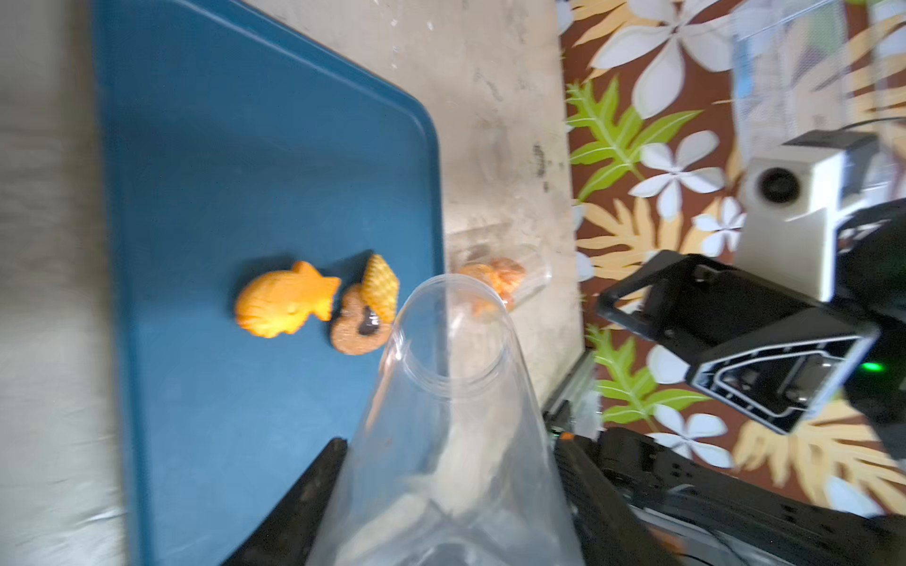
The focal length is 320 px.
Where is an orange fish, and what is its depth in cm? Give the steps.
Location: (278, 301)
Edge pixels: (236, 318), (339, 283)
Size in pixels = √((339 - 236)² + (318 - 283)²) = 109 px
True size ≈ 6.2 cm
Depth = focal length × true size / size in pixels = 320 × 6.2 / 109 = 18.2 cm
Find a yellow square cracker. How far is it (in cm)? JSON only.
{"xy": [379, 281], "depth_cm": 23.0}
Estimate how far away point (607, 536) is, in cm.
6.4
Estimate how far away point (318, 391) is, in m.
0.214
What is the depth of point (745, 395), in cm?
16.8
